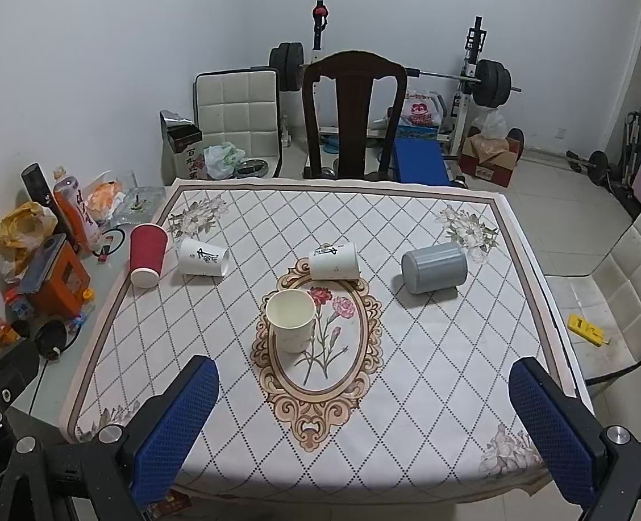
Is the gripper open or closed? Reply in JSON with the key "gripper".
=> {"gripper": "open"}
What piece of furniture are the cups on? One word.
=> Table
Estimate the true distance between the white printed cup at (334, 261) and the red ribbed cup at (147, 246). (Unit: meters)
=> 0.380 meters
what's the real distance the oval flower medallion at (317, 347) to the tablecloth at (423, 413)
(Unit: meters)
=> 0.199 meters
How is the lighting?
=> The room is evenly lit, with soft shadows.
